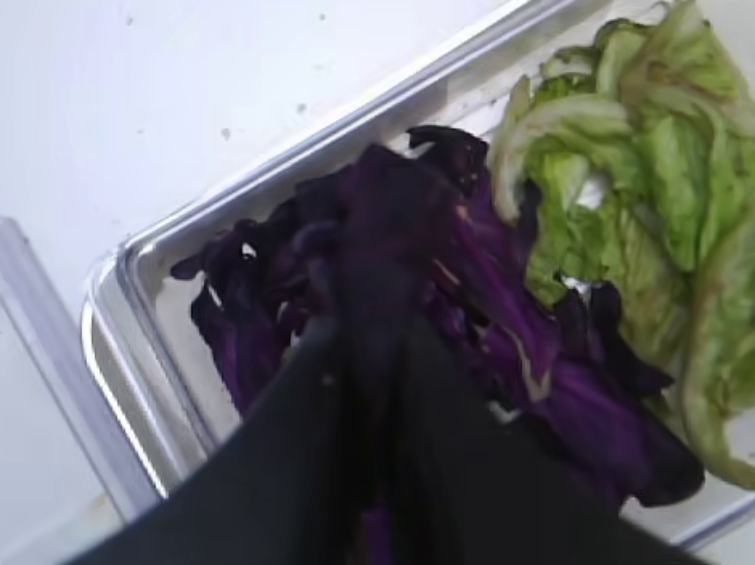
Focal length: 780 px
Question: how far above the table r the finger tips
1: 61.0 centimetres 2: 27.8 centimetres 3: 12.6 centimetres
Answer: 3

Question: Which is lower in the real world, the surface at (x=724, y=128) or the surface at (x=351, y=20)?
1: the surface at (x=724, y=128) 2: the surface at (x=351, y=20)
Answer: 2

